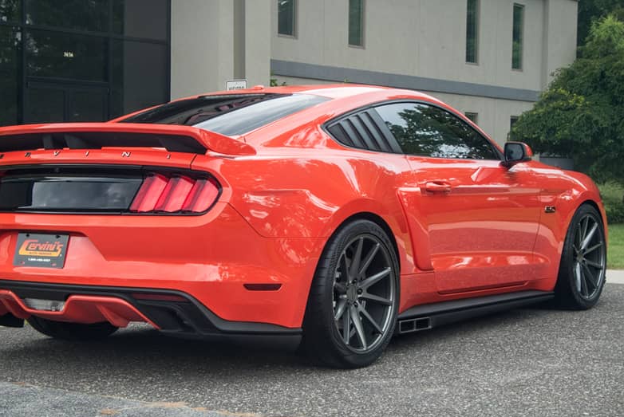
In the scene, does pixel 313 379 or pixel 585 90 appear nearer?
pixel 313 379

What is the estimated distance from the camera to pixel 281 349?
564 centimetres

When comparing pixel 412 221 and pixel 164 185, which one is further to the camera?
pixel 412 221

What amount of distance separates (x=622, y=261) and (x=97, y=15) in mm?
12362

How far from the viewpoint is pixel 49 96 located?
1928 centimetres

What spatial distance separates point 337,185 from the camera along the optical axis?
16.5 feet

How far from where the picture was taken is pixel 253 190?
4.62 m

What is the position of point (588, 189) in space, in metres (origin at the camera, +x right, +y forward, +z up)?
(2.05, 7.56, 0.14)

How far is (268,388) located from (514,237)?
2.54 m

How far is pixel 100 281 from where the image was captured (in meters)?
4.56

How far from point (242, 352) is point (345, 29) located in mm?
20216

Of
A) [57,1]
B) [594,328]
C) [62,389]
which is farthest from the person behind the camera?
[57,1]

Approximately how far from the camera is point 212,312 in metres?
4.55

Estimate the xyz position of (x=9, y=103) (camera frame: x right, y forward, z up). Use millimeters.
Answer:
(-5567, 18543, 1937)

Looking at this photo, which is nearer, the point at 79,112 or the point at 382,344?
the point at 382,344

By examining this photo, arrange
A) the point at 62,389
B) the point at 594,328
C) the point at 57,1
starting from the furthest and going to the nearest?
the point at 57,1, the point at 594,328, the point at 62,389

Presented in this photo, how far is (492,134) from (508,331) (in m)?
24.7

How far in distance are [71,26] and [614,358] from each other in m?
16.0

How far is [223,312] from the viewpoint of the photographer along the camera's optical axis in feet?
15.0

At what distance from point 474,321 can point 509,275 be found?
556 millimetres

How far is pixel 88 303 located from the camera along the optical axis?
460cm

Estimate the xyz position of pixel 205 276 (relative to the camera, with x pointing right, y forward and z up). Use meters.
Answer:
(-0.48, 4.51, -0.30)

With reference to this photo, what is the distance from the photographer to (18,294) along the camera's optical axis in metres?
4.79
